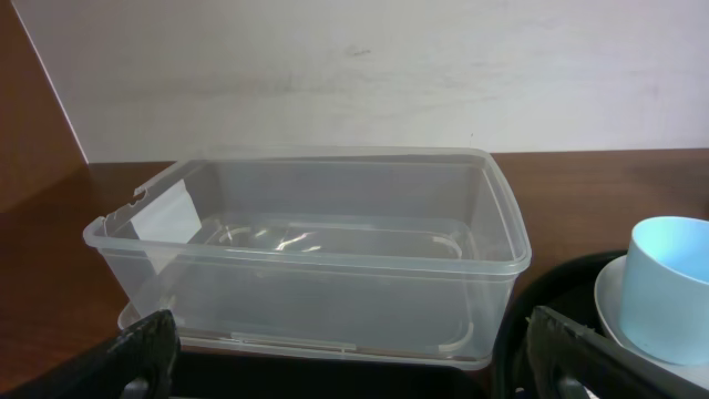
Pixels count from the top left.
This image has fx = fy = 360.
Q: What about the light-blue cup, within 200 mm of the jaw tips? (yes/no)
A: No
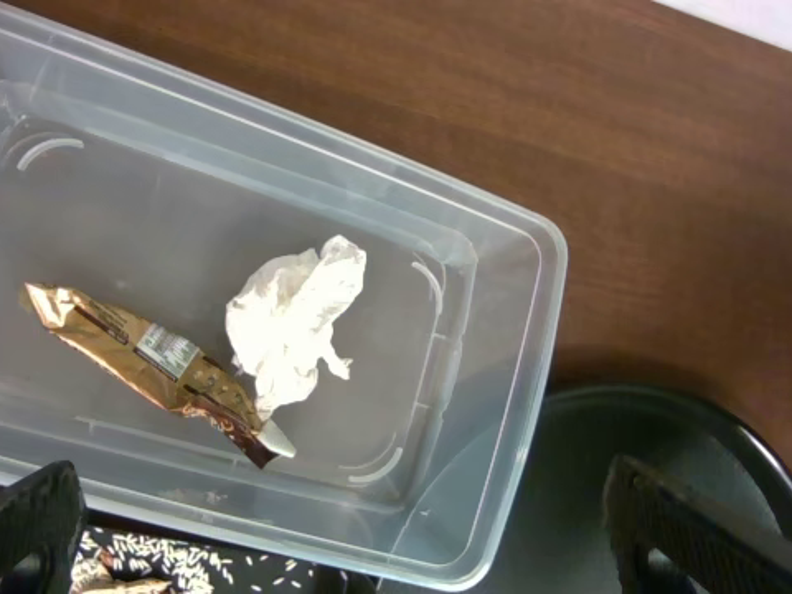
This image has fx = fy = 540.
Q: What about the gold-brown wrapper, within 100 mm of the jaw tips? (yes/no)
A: No
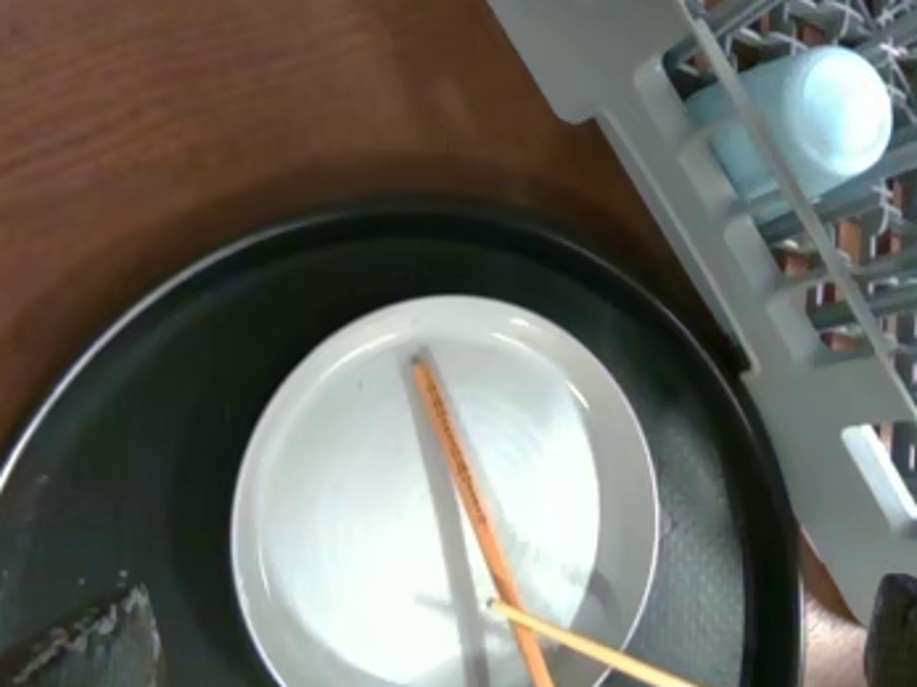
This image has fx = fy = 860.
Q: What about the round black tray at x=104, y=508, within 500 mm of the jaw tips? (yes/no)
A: Yes
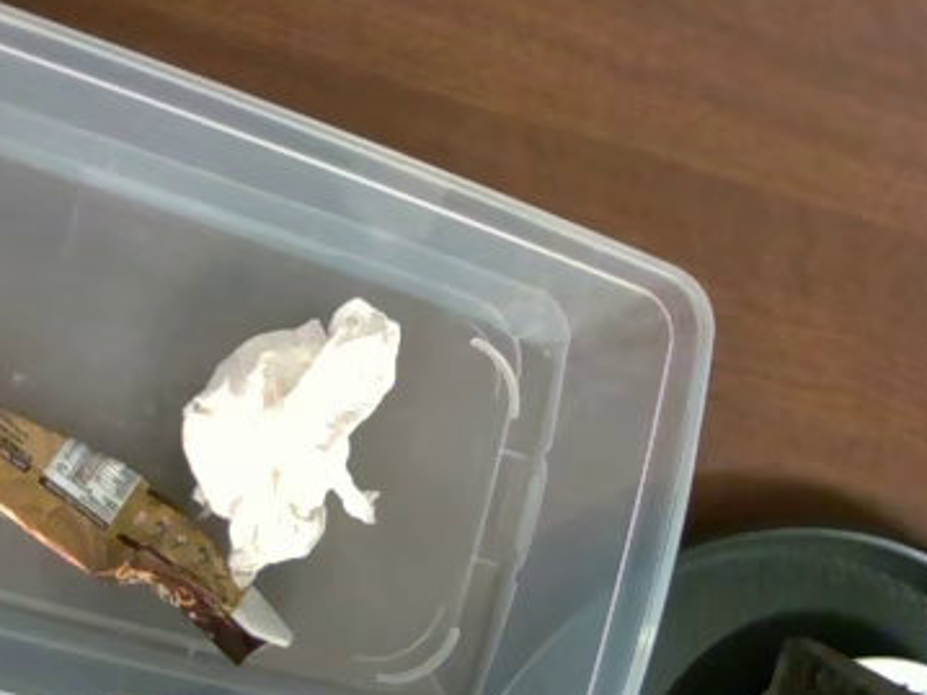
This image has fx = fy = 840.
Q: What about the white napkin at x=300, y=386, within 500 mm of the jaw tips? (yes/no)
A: Yes
